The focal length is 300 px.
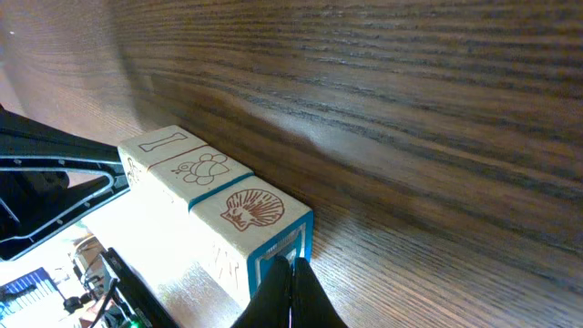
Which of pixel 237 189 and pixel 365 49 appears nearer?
pixel 365 49

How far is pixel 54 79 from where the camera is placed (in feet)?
1.11

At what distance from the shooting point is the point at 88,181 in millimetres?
154

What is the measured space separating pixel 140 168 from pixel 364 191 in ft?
0.30

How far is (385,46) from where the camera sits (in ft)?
0.22

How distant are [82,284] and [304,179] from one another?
6.952 feet

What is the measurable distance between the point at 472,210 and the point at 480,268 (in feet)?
0.05

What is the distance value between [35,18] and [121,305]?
39.7 cm

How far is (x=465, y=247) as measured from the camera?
0.230ft

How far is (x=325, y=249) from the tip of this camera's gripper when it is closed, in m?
0.02

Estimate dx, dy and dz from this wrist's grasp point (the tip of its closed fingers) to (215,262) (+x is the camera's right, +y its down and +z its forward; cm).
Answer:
(-2.5, 0.0, 0.7)

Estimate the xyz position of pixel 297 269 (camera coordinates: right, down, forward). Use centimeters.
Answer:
(0.2, 2.9, 8.2)

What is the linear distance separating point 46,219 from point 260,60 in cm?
13.8

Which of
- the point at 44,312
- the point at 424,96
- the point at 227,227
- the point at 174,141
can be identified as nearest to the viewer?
the point at 424,96

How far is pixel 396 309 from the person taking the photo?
93mm

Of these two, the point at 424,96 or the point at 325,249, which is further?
the point at 325,249

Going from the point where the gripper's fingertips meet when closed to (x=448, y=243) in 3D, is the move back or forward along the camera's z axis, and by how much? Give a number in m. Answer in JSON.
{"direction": "back", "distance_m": 0.022}

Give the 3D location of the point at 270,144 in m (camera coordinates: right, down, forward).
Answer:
(-0.007, -0.007, 0.107)

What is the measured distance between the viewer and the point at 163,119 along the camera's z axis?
0.17 m

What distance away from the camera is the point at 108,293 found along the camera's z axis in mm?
464

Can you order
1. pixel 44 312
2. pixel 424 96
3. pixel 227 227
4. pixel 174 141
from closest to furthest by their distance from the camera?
pixel 424 96, pixel 227 227, pixel 174 141, pixel 44 312

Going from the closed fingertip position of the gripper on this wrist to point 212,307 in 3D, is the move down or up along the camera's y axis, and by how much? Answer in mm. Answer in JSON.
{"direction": "down", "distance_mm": 80}

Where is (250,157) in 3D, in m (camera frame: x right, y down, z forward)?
(-0.016, -0.002, 0.119)

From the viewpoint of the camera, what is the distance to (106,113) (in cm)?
24.1

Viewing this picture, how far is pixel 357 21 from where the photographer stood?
0.07 metres

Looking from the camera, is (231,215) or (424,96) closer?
(424,96)

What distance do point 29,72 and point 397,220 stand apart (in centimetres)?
57.5
